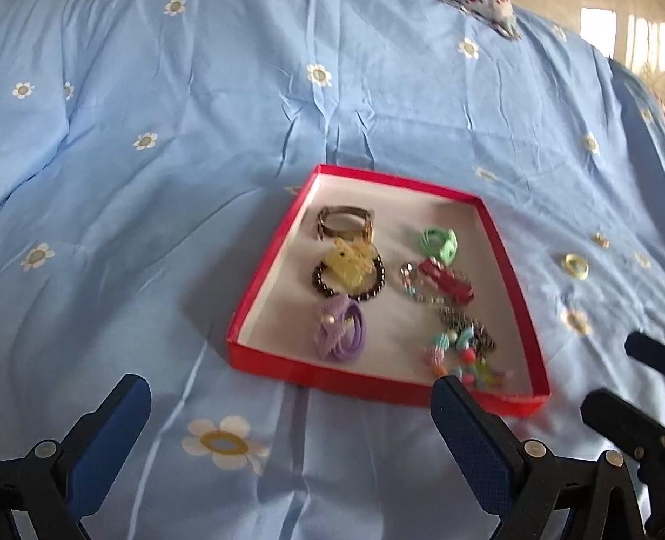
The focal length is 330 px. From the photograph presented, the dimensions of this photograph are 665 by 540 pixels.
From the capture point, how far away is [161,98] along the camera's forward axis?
1.640 feet

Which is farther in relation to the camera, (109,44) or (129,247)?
(109,44)

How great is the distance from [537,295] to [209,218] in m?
0.335

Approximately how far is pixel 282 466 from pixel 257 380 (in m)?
0.058

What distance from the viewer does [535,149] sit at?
52.9 centimetres

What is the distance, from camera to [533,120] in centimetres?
53.3

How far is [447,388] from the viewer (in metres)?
0.100

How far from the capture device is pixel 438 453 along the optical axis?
16.5cm

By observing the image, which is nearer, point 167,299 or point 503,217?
point 167,299

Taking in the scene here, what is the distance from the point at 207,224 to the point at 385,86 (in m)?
0.433

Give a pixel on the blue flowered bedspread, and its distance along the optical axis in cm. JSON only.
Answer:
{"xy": [116, 169], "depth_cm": 42.6}

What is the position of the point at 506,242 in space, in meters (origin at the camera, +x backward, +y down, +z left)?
(-0.360, -0.034, -0.210)

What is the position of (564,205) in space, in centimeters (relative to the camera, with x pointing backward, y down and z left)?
(-46.2, -11.2, -40.0)

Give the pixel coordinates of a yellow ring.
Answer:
(574, 265)

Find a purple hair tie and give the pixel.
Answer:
(339, 332)

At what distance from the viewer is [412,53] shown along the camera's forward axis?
522 mm

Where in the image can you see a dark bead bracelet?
(368, 295)

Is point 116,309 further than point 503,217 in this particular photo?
No

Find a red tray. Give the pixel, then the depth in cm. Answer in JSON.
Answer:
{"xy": [252, 306], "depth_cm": 22.0}

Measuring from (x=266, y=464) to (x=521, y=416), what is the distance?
0.164 m

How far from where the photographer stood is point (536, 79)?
52.1 cm

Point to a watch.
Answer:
[345,222]

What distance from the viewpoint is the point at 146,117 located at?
0.504 metres
